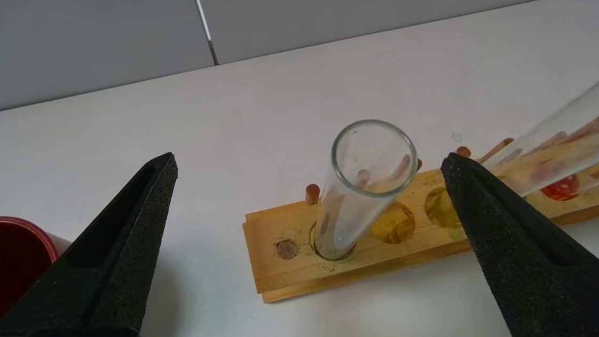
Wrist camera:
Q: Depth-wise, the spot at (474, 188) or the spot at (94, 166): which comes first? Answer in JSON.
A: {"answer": "spot at (474, 188)"}
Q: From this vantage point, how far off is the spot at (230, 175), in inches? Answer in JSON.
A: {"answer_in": 11.1}
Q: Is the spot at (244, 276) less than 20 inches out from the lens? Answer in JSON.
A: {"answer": true}
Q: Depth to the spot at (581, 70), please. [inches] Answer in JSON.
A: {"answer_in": 13.1}
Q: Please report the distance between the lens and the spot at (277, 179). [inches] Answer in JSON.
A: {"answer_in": 11.1}
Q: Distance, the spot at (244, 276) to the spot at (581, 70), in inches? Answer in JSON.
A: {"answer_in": 14.1}
